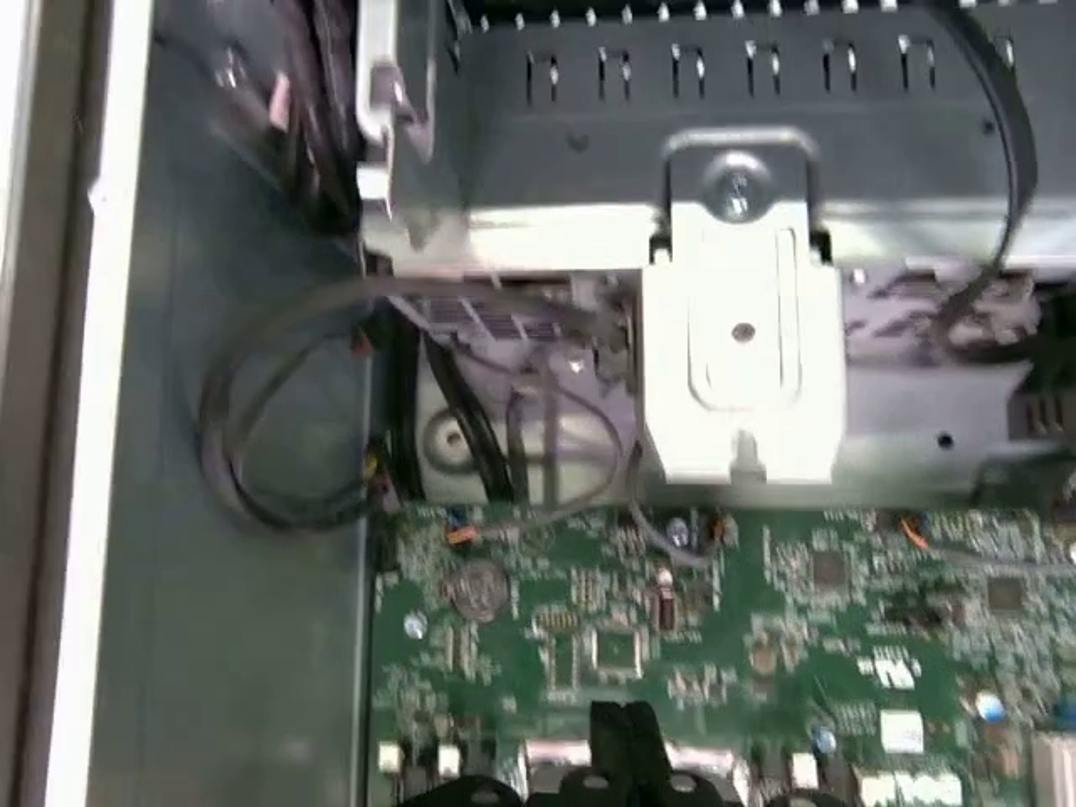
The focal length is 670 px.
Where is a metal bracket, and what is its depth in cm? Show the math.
Position in the image: (742, 306)
Endpoints: (743, 130), (743, 471)
Apparent size = 471 − 130 = 341 px
Real size ≈ 8.5 cm
Distance = focal length × real size ÷ apparent size = 670 × 8.5 ÷ 341 = 16.7 cm
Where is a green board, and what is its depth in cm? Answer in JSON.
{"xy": [819, 626], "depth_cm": 22.9}
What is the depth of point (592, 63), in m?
0.169
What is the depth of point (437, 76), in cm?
14.1
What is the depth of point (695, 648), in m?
0.231
